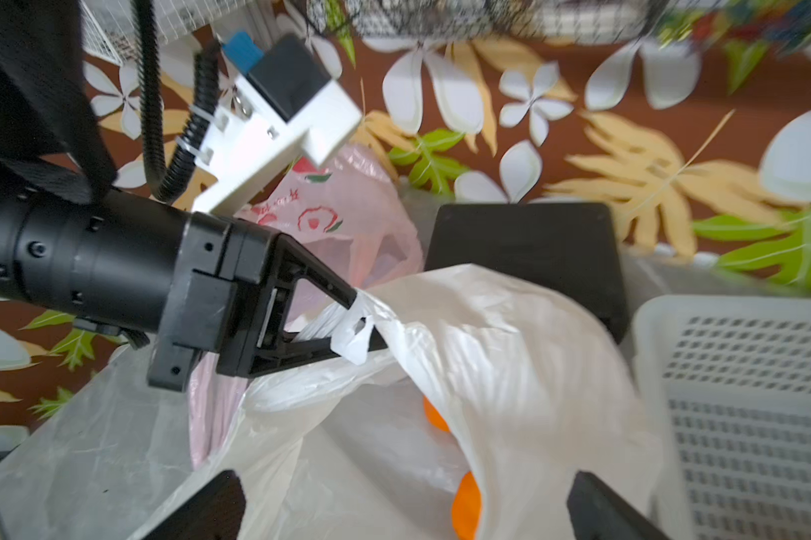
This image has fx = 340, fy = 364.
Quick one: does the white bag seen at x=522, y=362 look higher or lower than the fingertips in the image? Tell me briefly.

The white bag seen at x=522, y=362 is higher in the image.

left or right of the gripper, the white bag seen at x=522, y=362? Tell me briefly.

It's right for the white bag seen at x=522, y=362.

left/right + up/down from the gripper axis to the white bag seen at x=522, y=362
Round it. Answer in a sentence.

The gripper should go 7 cm to the right and 3 cm down.

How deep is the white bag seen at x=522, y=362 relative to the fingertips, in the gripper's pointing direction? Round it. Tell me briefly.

About 10 cm, forward only.

